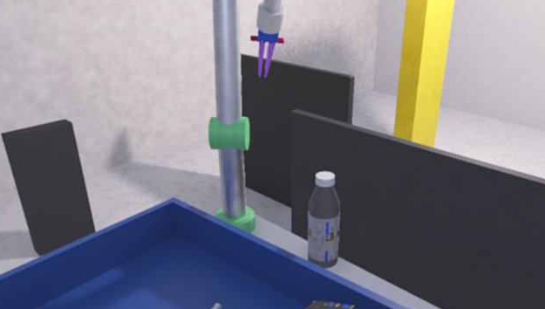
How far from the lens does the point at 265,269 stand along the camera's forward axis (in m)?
0.72

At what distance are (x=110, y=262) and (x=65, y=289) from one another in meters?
0.08

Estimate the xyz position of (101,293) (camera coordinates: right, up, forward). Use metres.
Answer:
(-0.265, -0.217, 0.722)

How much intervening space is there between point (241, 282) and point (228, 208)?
164mm

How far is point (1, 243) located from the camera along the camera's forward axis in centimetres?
216.8

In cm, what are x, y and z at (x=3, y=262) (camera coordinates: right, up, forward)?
(-115.1, -46.5, 202.7)

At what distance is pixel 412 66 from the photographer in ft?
7.80

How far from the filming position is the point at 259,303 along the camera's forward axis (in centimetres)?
68.8

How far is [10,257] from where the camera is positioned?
2056 millimetres

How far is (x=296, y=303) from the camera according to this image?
2.245ft

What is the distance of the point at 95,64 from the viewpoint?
270.4 centimetres

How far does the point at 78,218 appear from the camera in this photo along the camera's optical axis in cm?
213.6

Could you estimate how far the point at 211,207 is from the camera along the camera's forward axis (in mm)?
2428

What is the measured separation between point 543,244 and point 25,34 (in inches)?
99.71

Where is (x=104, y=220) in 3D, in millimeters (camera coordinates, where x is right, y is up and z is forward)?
(-838, -331, 2332)
